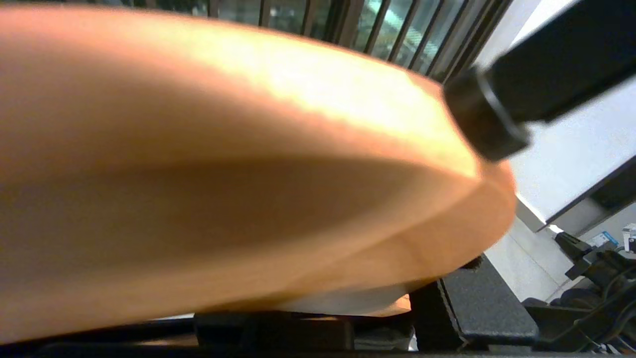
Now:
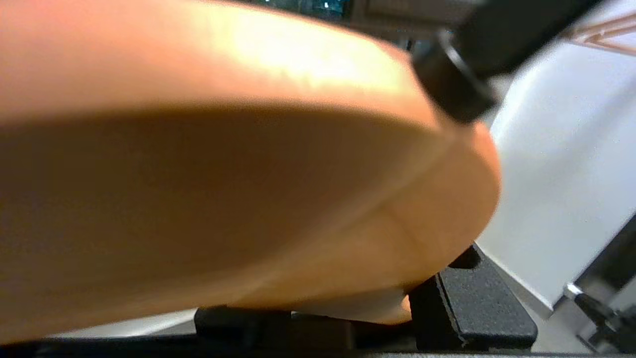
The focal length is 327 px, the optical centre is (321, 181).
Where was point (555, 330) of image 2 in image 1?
[540, 248]
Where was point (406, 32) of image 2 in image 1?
out of view
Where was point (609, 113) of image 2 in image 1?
out of view
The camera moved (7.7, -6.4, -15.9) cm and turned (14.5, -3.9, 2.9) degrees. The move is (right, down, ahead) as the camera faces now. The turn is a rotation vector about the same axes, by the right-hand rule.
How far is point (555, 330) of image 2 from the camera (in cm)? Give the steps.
In image 1: (540, 248)
Lens distortion: small
With the camera's turn undone = (540, 248) rotated by (-14.5, 3.9, -2.9) degrees = (602, 333)
Disparity in x = 602 - 555 = 47 px
Pixels from centre = 602 - 321 = 281 px
Depth = (focal length * move right - pixels from centre * move ahead) / disparity = (327 * 7.7 - 281 * (-15.9)) / 47 = (2517.9 - (-4467.9)) / 47 = 6985.8 / 47 = 148.6 cm
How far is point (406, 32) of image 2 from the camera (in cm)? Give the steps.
In image 1: out of view, so can't triangulate
Depth ~ 105.2 cm
